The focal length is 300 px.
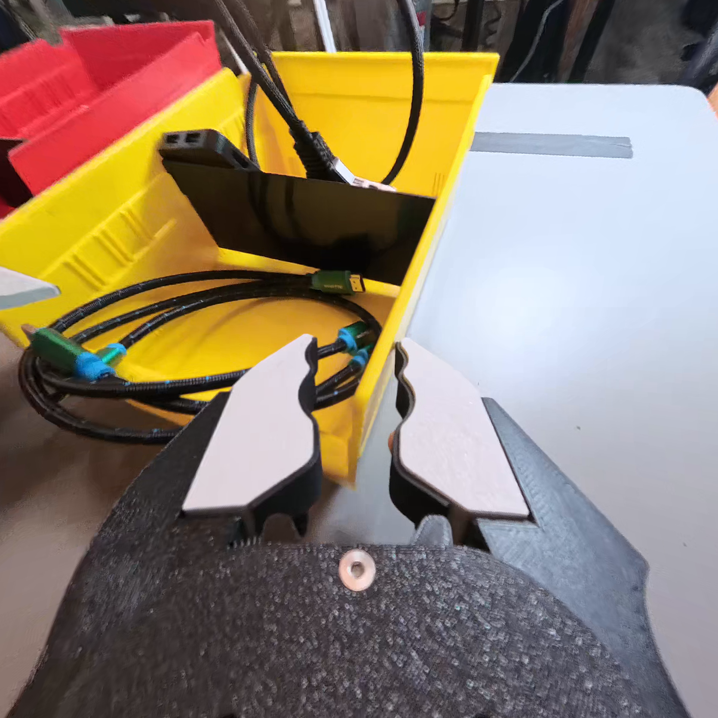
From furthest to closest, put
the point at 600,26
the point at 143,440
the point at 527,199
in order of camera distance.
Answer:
the point at 600,26
the point at 527,199
the point at 143,440

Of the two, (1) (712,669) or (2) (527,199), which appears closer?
(1) (712,669)

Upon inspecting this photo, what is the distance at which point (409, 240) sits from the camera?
0.626ft

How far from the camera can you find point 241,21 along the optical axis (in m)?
0.17

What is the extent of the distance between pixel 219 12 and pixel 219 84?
0.353 feet

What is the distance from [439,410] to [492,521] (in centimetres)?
3.3

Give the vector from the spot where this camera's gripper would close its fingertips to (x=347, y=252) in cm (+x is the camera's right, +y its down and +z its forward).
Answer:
(-0.8, -6.9, 7.3)

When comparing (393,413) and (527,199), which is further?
(527,199)

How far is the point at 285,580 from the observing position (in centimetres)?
4.8

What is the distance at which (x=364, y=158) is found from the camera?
283 millimetres

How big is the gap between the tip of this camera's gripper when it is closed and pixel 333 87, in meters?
0.25

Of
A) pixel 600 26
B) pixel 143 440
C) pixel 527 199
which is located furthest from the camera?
pixel 600 26

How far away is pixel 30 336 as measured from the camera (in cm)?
13.4

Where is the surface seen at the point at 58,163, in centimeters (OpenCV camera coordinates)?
(-21.9, -14.2, 22.0)

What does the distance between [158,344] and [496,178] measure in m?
0.35

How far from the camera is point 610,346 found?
0.20 metres

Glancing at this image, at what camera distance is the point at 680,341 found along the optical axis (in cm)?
20.0

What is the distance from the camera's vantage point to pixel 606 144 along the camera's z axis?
32.7cm

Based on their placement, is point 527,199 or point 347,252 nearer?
point 347,252

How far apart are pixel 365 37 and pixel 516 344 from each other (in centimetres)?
136.1

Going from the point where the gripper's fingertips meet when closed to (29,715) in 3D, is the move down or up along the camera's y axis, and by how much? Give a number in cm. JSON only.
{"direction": "down", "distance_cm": 5.3}

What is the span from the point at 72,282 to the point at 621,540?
1.082 feet

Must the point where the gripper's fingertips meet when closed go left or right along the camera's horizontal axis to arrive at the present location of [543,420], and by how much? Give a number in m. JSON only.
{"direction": "right", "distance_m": 0.112}

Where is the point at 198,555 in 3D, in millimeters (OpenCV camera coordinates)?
(-29, 35, 54)

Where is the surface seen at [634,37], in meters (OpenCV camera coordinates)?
(2.062, -2.407, 2.259)

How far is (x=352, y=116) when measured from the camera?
265mm

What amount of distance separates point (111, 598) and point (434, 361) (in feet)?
0.33
